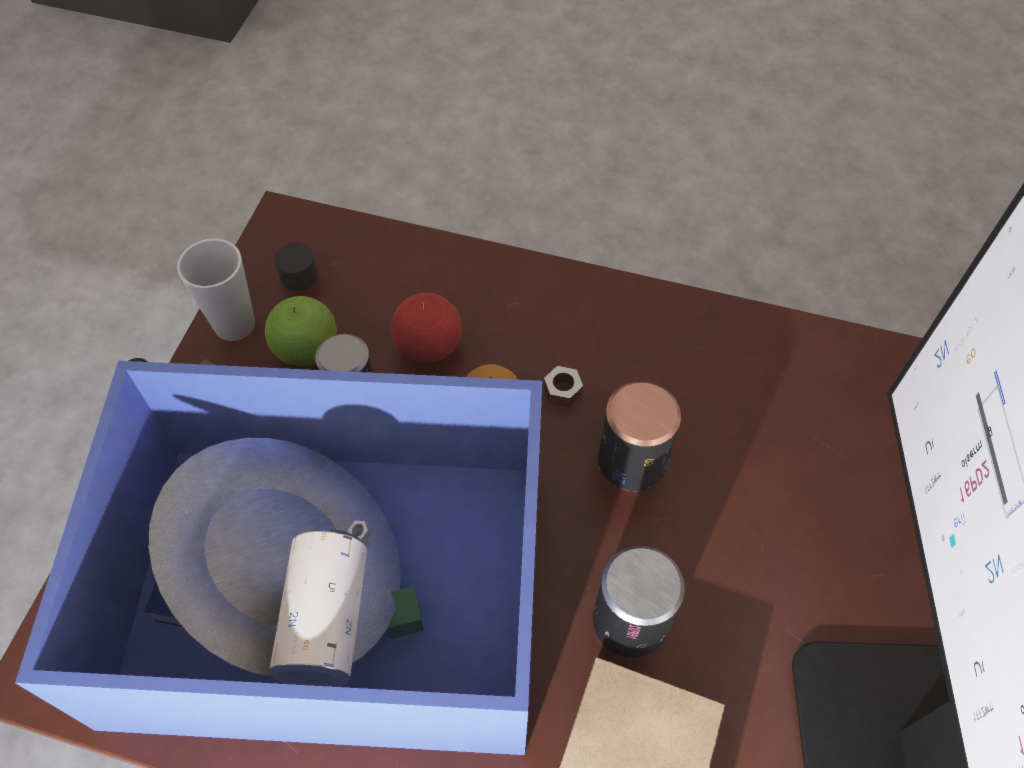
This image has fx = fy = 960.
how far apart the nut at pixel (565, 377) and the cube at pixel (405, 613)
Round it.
33 cm
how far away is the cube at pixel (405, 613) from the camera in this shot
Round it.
Depth: 91 cm.
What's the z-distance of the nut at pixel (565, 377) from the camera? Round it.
Around 109 cm.
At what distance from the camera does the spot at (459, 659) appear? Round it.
I'd estimate 93 cm.
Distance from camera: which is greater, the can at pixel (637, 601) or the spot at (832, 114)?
The spot at (832, 114), by depth.
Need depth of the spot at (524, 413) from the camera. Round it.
Approximately 93 cm.
